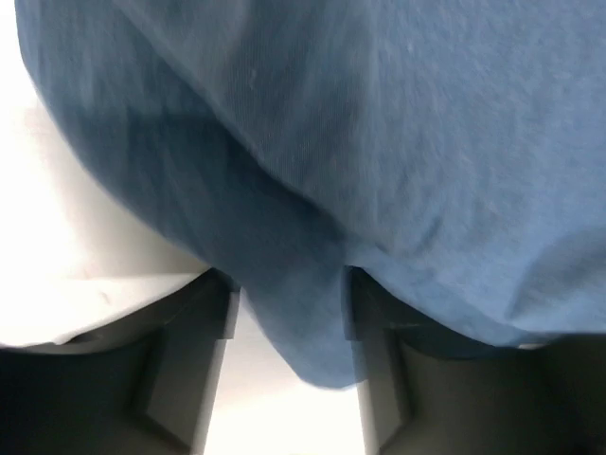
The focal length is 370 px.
How far the fingers are from the cloth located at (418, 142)?
[A] 0.046 m [B] 0.069 m
Answer:
[B]
